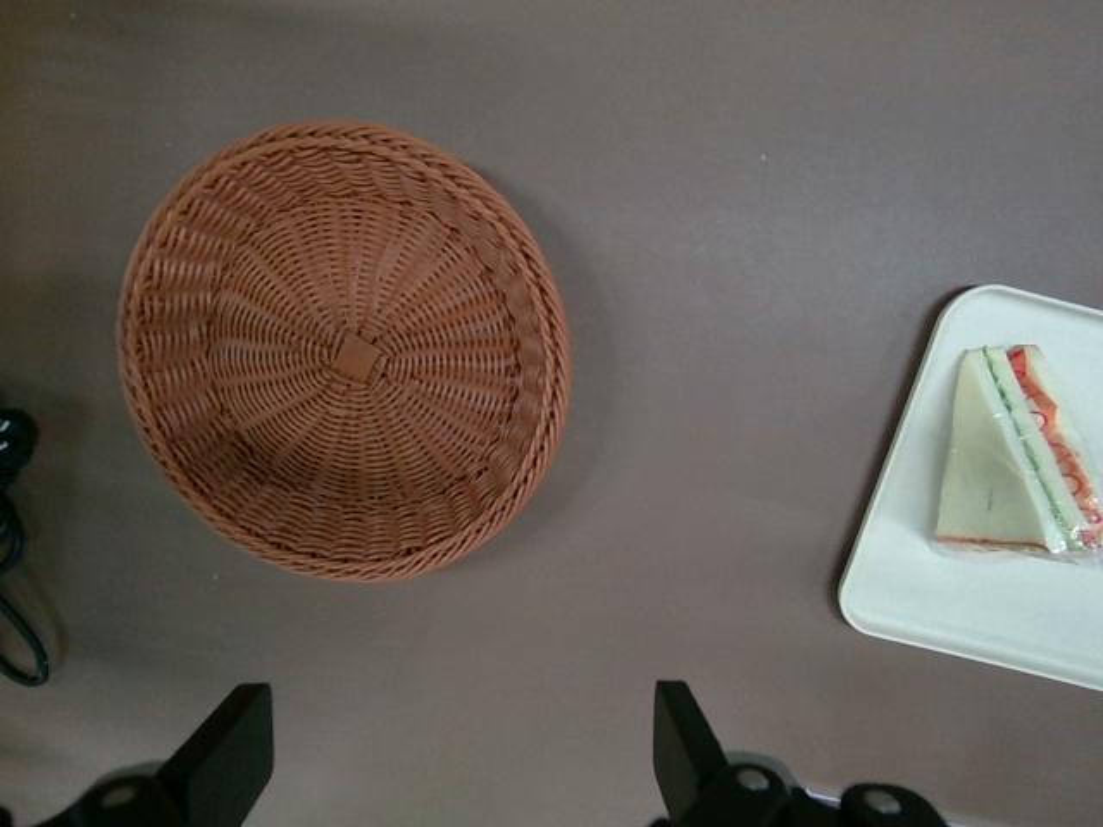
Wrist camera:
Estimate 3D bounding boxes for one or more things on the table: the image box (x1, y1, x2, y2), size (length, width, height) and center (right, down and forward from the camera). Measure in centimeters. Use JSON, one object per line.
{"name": "brown wicker basket", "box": [119, 122, 569, 581], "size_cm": [28.3, 27.8, 6.1], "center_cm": [-13.2, -3.5, 44.9]}

